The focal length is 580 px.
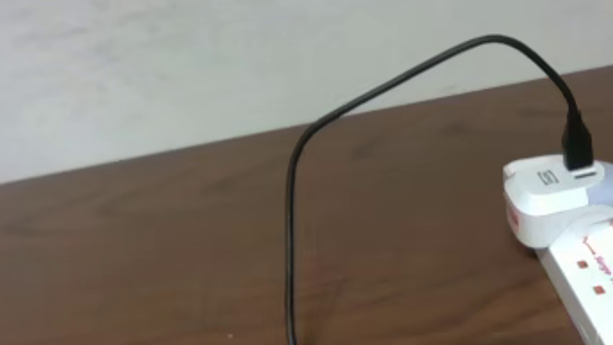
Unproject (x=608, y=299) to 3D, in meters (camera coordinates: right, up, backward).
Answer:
(0.155, -0.065, -0.273)

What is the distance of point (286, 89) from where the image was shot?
0.61m

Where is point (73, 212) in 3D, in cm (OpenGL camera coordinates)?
(-21.1, -3.8, -57.1)

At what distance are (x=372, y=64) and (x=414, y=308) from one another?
31.6 centimetres

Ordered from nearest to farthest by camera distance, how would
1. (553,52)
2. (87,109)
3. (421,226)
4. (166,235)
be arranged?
(421,226), (166,235), (553,52), (87,109)

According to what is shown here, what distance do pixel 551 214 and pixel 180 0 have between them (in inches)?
16.05

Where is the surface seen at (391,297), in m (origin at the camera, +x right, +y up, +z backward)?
(0.053, -0.078, -0.351)

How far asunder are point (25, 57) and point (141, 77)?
107 millimetres

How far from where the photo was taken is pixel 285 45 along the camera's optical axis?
0.59m

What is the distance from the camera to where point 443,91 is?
0.60 metres

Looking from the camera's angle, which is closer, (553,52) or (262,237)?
(262,237)

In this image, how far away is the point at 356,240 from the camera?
413 millimetres

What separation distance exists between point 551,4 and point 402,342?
1.304 ft

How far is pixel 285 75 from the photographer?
0.60 metres

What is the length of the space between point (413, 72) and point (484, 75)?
0.08 m

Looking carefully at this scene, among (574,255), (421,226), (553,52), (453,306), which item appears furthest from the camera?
(553,52)

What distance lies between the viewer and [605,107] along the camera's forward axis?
498 millimetres

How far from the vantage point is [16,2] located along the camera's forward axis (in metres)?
0.58

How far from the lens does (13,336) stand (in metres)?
0.42

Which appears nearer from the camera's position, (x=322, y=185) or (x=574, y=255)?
(x=574, y=255)

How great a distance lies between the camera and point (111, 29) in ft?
1.94

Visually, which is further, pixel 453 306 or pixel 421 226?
pixel 421 226

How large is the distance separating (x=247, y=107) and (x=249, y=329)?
0.31 meters
